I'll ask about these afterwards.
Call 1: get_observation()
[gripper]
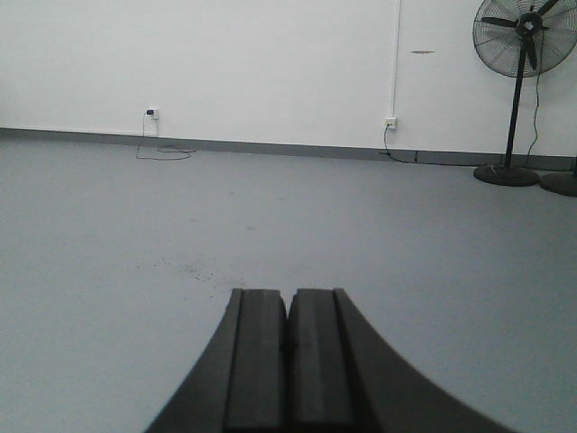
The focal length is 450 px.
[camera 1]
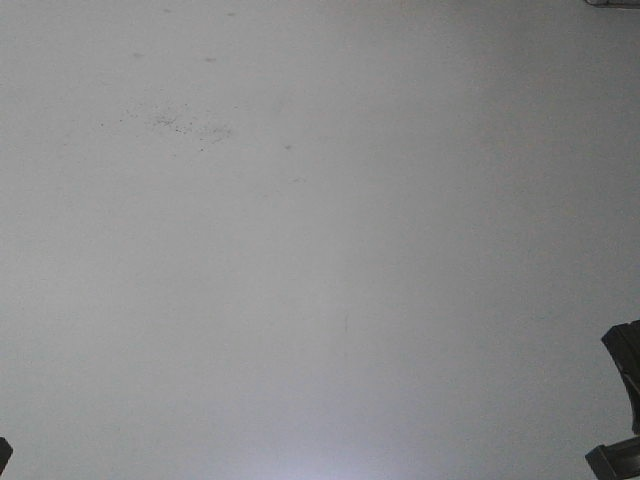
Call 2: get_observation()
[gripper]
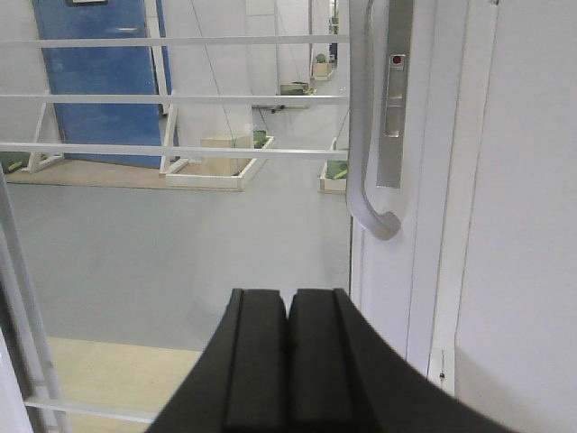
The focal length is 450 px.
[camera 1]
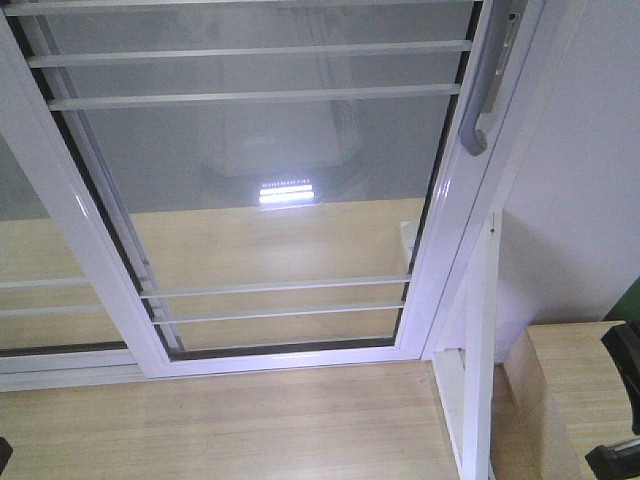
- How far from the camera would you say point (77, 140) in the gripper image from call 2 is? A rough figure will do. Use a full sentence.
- The distance between the lens and point (77, 140) in the gripper image from call 2 is 2 ft.
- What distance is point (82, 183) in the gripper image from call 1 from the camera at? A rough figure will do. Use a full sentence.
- Point (82, 183) in the gripper image from call 1 sits 11 ft from the camera.
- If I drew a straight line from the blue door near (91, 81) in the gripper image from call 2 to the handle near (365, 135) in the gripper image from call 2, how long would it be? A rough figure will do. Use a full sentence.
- The distance separating the blue door near (91, 81) in the gripper image from call 2 and the handle near (365, 135) in the gripper image from call 2 is roughly 1 ft.
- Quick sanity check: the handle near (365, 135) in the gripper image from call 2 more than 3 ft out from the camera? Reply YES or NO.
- NO
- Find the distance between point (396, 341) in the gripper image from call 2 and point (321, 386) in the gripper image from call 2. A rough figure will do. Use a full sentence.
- The distance separating point (396, 341) in the gripper image from call 2 and point (321, 386) in the gripper image from call 2 is roughly 2 ft.
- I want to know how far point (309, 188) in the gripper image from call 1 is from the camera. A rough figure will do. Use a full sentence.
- Point (309, 188) in the gripper image from call 1 has a depth from the camera of 10 ft.
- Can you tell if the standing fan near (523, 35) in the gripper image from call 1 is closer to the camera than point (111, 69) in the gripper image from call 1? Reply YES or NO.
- YES
